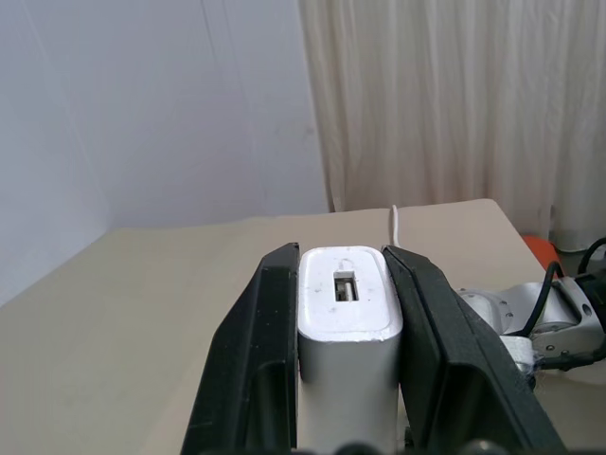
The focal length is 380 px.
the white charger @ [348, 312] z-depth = 7.6 centimeters
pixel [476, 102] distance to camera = 144.3 centimeters
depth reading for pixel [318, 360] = 7.3 centimeters
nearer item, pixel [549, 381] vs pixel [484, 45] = pixel [549, 381]
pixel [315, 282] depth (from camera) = 8.5 centimeters
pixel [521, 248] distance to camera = 50.3 centimeters
